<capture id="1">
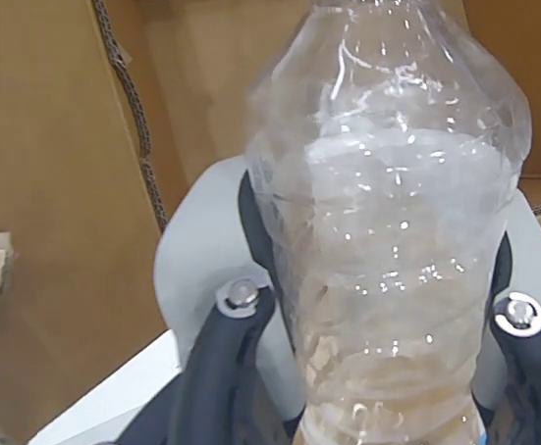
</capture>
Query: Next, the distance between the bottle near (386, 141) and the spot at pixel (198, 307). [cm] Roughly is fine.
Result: 5 centimetres
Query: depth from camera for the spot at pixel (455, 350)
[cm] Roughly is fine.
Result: 10 centimetres
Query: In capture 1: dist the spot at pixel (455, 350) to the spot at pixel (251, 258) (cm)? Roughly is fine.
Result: 5 centimetres
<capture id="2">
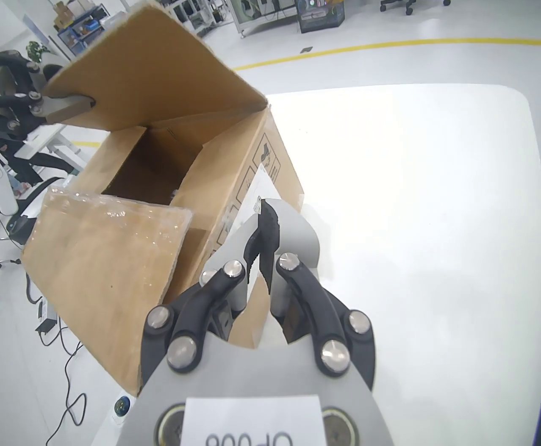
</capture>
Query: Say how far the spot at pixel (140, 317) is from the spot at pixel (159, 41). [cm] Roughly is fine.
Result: 18 centimetres
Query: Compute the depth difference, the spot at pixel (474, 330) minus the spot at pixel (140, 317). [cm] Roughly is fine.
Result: 6 centimetres
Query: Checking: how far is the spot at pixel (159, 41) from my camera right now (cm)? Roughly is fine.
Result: 12 centimetres
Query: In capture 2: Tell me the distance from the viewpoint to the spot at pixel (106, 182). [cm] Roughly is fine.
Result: 24 centimetres
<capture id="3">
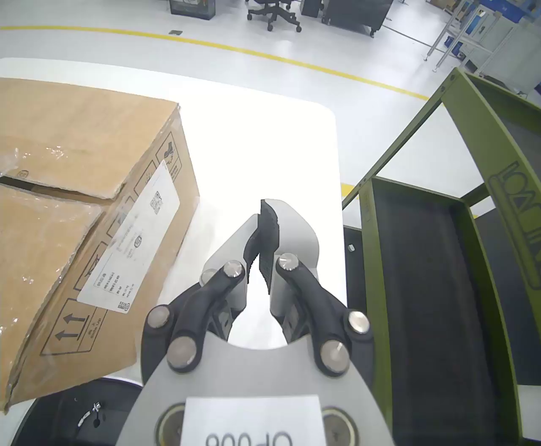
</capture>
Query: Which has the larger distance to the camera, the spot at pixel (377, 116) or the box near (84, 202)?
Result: The spot at pixel (377, 116)
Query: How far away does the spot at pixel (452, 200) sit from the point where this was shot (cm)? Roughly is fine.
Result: 63 centimetres
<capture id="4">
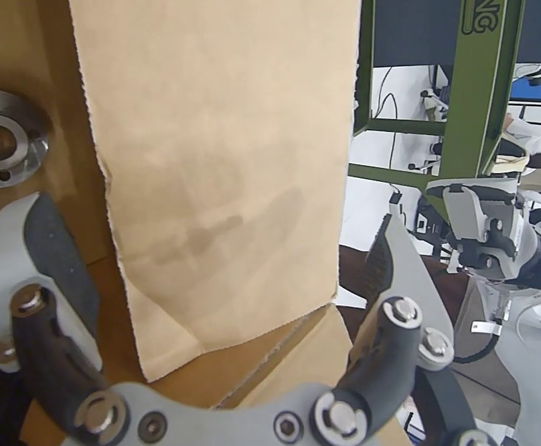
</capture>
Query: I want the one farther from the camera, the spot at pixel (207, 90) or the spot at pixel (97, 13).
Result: The spot at pixel (207, 90)
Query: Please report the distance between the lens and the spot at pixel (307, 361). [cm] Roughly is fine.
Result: 18 centimetres
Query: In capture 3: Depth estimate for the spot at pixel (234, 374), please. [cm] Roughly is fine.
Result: 5 centimetres
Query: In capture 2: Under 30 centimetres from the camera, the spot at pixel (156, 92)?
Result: Yes
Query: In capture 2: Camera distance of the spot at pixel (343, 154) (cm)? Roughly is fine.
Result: 36 centimetres
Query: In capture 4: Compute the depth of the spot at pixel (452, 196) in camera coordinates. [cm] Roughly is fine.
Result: 26 centimetres
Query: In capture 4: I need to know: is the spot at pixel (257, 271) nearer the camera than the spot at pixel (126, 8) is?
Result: No
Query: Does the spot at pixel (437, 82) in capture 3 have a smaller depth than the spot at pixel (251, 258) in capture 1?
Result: No
